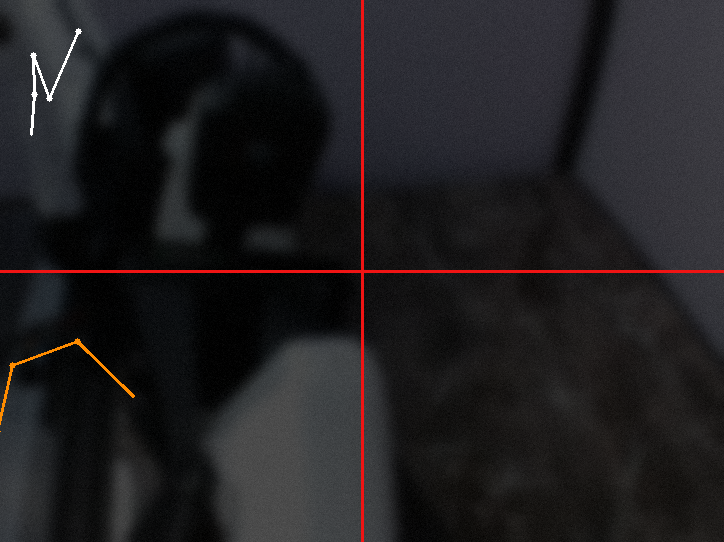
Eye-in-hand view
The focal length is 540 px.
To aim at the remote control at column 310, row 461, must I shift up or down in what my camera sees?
Up.
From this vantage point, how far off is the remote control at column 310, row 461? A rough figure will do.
About 67 millimetres.
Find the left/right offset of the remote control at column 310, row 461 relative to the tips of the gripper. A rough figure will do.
Right by 3 millimetres.
